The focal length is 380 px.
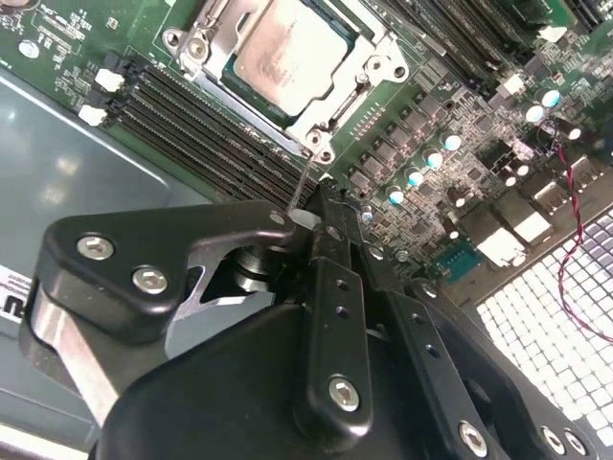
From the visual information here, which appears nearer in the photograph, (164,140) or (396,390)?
(396,390)

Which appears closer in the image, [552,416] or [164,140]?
[552,416]

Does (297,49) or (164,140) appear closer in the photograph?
(297,49)

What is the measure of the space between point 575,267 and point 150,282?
0.198 meters

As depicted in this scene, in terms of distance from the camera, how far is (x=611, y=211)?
0.602 feet

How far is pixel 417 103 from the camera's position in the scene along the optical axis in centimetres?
19.0

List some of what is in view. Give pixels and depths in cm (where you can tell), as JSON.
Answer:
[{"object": "cpu cover", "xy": [338, 103], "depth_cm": 18.7}, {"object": "thin wire locking lever", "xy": [305, 178]}]

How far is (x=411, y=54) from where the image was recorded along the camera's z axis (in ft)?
0.592

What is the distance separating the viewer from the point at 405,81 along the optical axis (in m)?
0.187

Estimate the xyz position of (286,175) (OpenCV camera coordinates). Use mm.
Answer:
(-10, -29, 213)

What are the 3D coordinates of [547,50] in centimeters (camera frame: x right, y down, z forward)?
(11.6, -8.5, 17.9)

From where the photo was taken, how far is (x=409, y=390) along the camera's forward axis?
0.246 feet

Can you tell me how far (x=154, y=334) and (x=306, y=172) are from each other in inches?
5.90

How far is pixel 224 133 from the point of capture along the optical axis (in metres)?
0.200

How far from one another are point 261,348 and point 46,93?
0.634 ft

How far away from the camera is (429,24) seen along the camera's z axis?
173 mm

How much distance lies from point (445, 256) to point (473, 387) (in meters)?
0.159

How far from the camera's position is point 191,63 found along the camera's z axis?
0.181 m
